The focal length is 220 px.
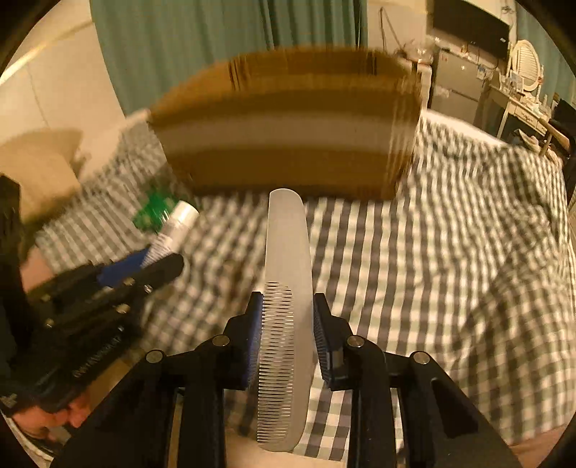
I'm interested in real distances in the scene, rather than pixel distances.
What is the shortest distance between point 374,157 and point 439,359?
197mm

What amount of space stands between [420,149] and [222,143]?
29.4 cm

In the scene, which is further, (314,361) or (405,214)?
(405,214)

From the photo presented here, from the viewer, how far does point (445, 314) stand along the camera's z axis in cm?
16.0

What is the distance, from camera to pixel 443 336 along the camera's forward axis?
0.149 metres

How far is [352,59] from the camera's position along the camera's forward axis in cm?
26.6

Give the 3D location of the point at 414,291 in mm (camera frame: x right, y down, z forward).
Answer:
(117, 46, 178)

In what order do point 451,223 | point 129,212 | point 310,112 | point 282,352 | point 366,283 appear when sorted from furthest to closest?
point 129,212, point 451,223, point 366,283, point 310,112, point 282,352

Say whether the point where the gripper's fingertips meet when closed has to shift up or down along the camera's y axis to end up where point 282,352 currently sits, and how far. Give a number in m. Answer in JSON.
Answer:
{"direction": "down", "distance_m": 0.021}

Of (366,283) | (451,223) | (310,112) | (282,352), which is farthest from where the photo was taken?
(451,223)

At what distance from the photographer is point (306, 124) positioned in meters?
0.181

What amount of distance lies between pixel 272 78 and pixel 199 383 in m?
0.434

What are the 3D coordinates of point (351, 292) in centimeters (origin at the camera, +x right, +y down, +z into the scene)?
(5.8, 4.6, 19.0)

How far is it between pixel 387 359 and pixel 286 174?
0.209 m

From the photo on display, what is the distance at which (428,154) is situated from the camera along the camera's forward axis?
28.1 centimetres

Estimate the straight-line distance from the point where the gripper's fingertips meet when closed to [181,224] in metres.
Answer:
0.099

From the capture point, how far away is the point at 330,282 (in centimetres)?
19.9

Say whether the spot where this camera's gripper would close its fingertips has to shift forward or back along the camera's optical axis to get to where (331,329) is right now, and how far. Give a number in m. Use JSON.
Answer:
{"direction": "back", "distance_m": 0.039}

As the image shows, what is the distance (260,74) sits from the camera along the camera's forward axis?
0.318m

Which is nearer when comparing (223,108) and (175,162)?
(223,108)

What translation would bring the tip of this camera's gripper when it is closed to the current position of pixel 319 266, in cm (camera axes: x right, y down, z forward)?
(3.0, -1.3, 8.1)

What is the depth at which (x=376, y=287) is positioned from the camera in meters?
0.189

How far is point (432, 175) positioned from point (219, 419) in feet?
1.091

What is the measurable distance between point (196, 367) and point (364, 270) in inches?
6.86

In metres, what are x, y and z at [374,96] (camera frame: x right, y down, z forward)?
(0.072, -0.121, 0.146)

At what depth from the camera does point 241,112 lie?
17.7cm
